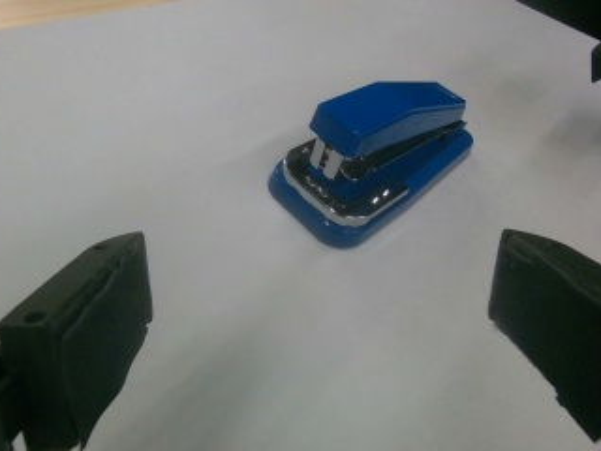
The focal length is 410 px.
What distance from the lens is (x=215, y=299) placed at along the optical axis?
162mm

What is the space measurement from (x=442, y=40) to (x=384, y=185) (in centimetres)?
24.0

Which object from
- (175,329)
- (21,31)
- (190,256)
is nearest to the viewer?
(175,329)

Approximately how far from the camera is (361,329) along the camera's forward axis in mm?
168

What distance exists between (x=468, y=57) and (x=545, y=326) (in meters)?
0.340

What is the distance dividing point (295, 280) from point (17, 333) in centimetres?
12.6

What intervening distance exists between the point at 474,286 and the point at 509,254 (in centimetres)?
11.7

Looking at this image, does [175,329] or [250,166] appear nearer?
[175,329]

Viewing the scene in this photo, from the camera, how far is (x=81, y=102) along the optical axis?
0.715 feet

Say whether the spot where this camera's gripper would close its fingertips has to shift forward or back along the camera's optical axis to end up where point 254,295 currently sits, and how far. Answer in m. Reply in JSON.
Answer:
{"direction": "forward", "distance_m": 0.053}

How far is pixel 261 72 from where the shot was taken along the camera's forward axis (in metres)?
0.275

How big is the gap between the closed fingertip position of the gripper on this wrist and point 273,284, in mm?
63

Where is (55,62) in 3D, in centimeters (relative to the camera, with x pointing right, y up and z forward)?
(-14.6, 9.7, 23.4)

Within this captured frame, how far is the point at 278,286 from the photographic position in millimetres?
172

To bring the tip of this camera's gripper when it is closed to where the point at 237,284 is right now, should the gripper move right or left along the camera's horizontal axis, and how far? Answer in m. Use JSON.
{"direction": "left", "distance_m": 0.030}

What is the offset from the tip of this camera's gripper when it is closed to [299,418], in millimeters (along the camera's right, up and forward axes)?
(-4, -59, 27)

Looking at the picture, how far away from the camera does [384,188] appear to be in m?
0.200

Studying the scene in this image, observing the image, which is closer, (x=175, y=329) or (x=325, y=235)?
(x=175, y=329)

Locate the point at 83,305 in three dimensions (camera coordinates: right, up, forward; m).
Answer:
(-0.036, -0.013, 0.065)

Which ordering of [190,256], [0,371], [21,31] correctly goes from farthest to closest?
[21,31], [190,256], [0,371]

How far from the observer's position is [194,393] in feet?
0.454

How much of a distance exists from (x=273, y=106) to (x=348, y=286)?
0.130m

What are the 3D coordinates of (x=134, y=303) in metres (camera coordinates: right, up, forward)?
(-0.034, -0.016, 0.082)

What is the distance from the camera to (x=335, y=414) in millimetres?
144

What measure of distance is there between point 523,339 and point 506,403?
9.6 cm

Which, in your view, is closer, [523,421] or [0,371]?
[0,371]

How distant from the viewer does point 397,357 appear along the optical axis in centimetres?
16.4
